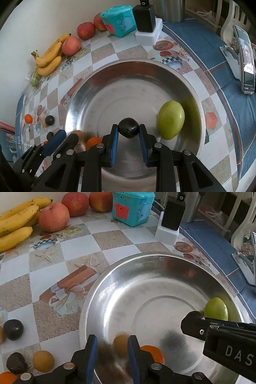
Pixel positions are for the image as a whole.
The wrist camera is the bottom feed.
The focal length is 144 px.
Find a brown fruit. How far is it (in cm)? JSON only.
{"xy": [120, 345], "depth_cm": 16.7}
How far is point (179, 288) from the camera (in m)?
0.215
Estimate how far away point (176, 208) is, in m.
0.216
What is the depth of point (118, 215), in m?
0.300
